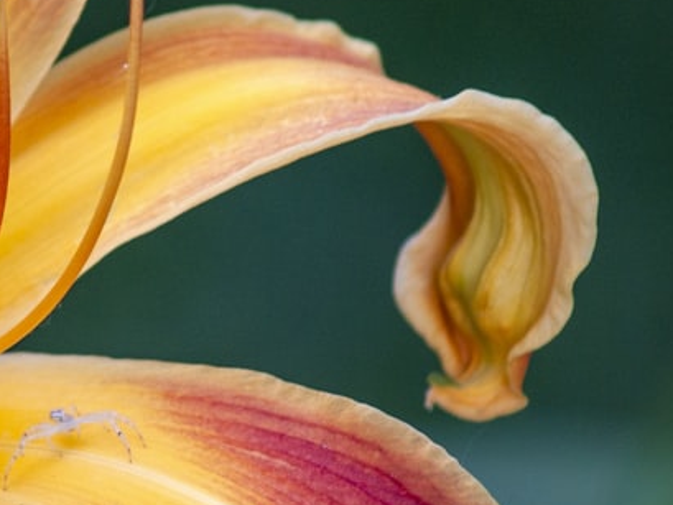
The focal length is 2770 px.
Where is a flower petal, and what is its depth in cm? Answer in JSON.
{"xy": [269, 125], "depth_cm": 23.3}
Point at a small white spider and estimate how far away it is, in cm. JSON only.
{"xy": [71, 425], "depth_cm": 22.2}
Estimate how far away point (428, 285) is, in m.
0.247
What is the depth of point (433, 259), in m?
0.246
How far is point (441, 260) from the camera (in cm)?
24.6
